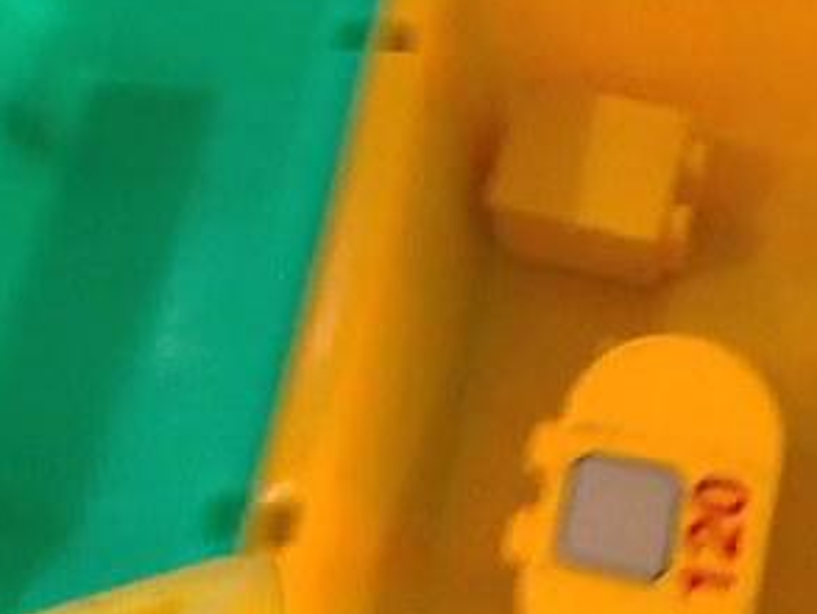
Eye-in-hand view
**Estimate the width of the square brick at x=600, y=191: is it above 7 cm? Return JSON.**
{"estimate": false}

**Right or left? Which way must the square brick at x=600, y=191 be moved for it to appear horizontally centred in the photo? Return JSON.**
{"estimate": "left"}

